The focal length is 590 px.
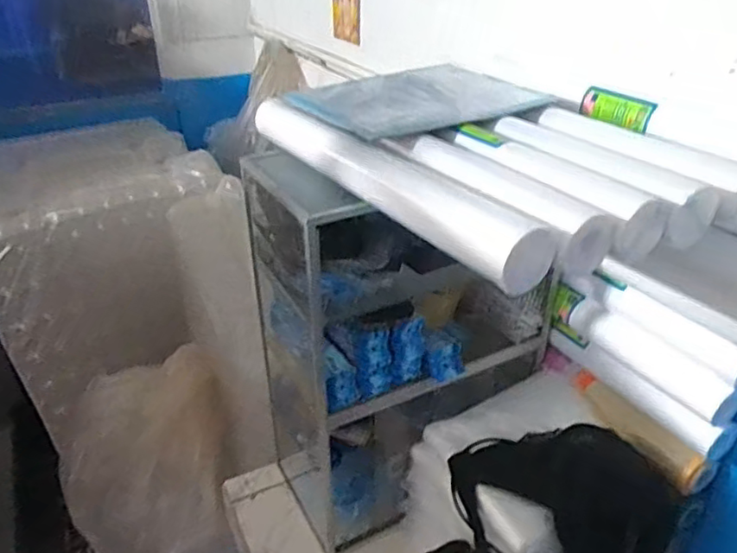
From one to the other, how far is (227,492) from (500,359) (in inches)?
21.81

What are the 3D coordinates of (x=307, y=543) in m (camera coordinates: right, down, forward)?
(-0.104, 0.451, 0.987)

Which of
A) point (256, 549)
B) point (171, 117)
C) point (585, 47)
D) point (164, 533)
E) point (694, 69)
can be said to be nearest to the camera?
point (694, 69)

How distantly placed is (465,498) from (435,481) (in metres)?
0.100

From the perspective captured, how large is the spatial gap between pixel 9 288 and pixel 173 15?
3.316ft

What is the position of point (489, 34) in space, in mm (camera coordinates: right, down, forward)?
(199, -400, 1002)

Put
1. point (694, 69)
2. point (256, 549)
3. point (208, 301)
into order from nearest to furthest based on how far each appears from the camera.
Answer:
point (694, 69)
point (256, 549)
point (208, 301)

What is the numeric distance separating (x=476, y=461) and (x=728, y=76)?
559 millimetres

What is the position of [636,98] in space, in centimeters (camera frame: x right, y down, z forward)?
(33.8, -22.6, 77.0)

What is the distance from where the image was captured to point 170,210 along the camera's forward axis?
144.4cm

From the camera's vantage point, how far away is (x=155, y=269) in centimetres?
153.3

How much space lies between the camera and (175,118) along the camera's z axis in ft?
6.434

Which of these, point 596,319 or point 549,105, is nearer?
point 549,105

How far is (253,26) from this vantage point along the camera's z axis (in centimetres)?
187.6

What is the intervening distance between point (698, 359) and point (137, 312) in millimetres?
1333

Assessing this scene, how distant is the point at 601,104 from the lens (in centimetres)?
77.1

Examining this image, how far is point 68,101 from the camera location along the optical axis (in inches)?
85.54

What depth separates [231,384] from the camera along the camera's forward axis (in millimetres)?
1254

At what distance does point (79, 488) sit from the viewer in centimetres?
133.0

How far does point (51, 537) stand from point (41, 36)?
1671mm

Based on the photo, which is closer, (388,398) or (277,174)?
(277,174)

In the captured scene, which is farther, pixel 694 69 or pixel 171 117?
pixel 171 117

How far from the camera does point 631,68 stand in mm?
790
